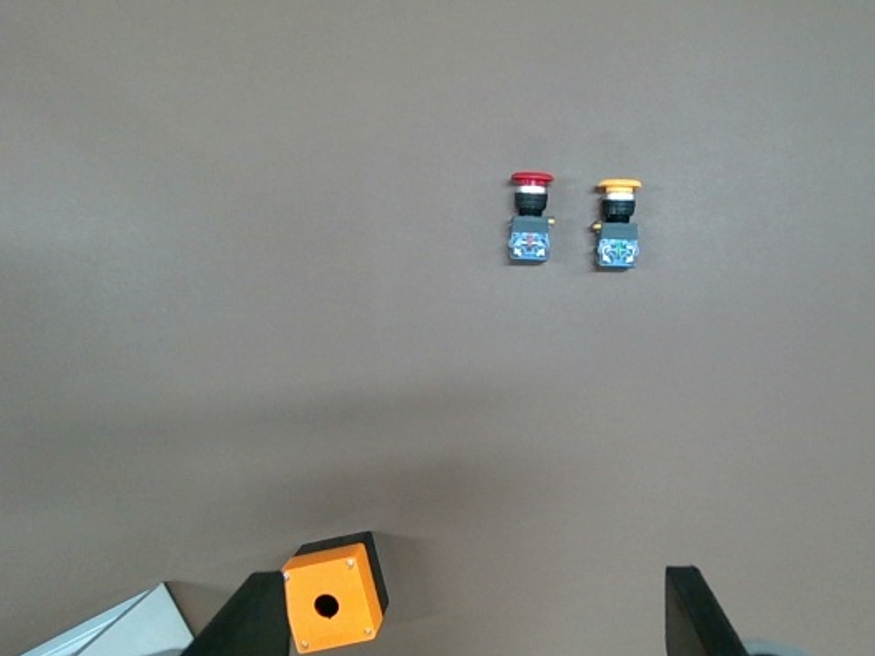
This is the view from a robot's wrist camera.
Robot: what's my move to the red-capped button in my own frame, on all axes? In millimetres, please.
right by 22 / up by 159 / forward by 417
